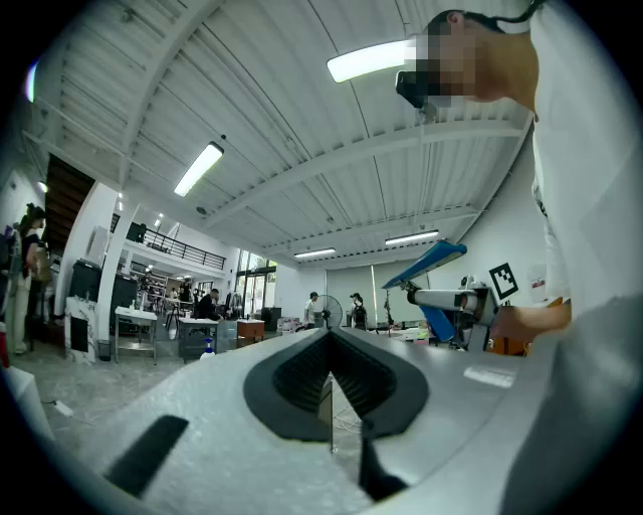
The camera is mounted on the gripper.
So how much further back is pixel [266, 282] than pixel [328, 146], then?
3.61 meters

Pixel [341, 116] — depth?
1.20 meters

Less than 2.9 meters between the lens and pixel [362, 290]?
no

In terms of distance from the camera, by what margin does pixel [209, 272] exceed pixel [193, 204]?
2.86 meters

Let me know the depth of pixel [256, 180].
2.00 meters

